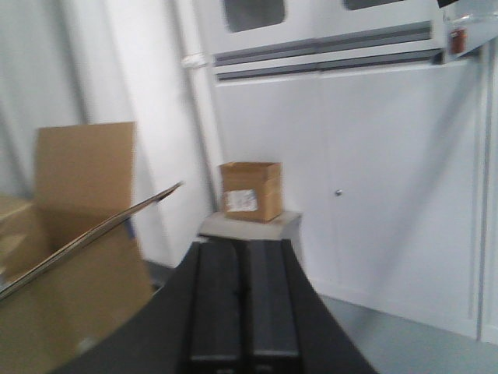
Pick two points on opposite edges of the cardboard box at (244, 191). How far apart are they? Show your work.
Actual size ~ 21.9 cm
Endpoints: (223, 193), (281, 190)
Size in the image = sqrt((281 - 223)**2 + (193 - 190)**2) = 58 px
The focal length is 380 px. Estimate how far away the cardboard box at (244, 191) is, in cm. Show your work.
Distance = focal length * actual size / size in the image = 380 * 21.9 / 58 = 143.5 cm
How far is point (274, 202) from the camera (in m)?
1.409
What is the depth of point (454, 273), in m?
1.186
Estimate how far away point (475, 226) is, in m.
1.093
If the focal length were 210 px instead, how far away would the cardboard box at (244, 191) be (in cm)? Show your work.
Distance = focal length * actual size / size in the image = 210 * 21.9 / 58 = 79.3 cm
